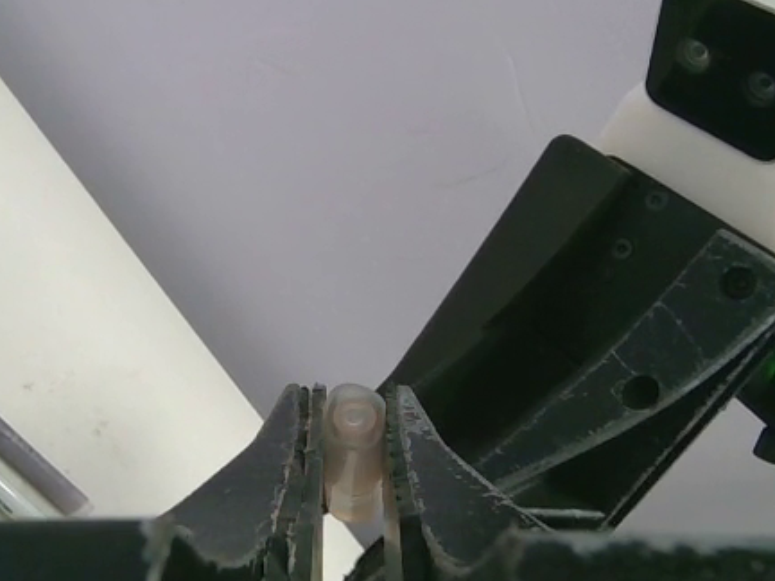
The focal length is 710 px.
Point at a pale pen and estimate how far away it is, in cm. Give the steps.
Position in the image: (354, 461)
Edge pixels: (349, 518), (356, 384)
Size in the image = √((356 − 349)² + (518 − 384)²) = 134 px
True size ≈ 2.6 cm
Depth = focal length × true size ÷ size in the image = 710 × 2.6 ÷ 134 = 13.8 cm
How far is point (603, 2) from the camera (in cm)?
50.6
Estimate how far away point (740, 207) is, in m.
0.169
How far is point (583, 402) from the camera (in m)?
0.159
